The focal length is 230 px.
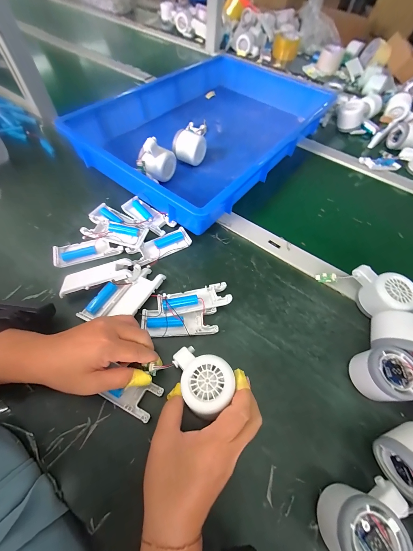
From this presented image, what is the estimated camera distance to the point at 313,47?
87.5 cm

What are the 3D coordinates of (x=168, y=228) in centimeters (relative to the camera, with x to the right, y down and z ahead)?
(-7.1, -8.7, 42.0)

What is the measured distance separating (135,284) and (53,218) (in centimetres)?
21.5

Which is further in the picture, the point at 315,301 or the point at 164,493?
the point at 315,301

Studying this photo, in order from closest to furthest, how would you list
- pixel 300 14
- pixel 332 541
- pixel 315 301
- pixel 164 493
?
pixel 164 493
pixel 332 541
pixel 315 301
pixel 300 14

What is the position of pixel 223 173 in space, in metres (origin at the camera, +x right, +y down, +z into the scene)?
(0.038, -0.227, 0.505)

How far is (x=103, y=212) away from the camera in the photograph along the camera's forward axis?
0.414 m

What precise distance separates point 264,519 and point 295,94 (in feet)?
2.745

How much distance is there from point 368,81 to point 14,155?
39.06 inches

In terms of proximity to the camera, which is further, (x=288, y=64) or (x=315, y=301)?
(x=288, y=64)

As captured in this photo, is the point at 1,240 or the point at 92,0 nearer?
the point at 1,240

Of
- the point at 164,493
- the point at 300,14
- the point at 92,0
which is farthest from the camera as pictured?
the point at 92,0

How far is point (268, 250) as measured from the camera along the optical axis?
405 mm

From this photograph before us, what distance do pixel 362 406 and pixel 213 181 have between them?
1.533ft

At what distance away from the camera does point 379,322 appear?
31.6 cm

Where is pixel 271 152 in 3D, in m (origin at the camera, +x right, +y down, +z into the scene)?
(0.121, -0.227, 0.418)

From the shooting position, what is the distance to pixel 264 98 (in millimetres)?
641

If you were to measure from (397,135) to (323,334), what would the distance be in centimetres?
58.3

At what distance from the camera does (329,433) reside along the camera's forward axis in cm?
27.0

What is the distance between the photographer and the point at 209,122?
0.598 m

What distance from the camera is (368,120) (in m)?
0.615

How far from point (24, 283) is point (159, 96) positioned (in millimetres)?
508

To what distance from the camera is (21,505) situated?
0.636 ft
